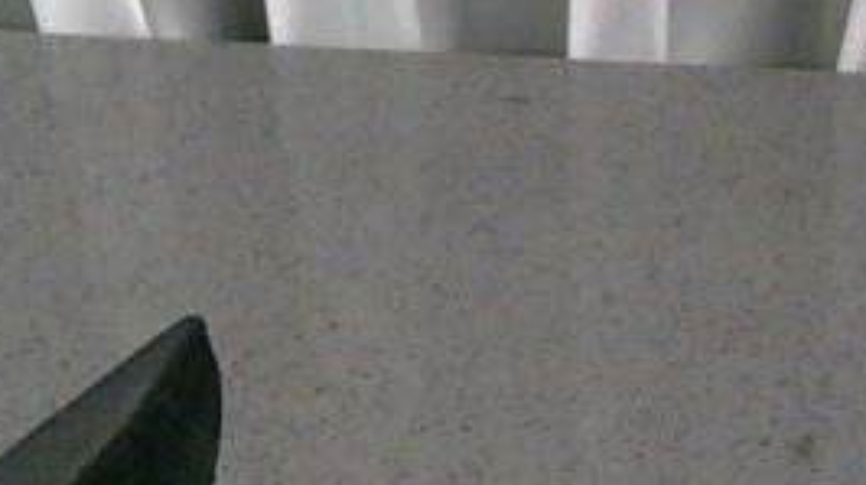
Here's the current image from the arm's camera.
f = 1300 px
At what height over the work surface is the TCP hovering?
0.265 metres
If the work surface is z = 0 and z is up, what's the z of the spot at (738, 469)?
0.000 metres
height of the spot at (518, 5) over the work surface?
0.016 metres
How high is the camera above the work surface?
0.336 metres
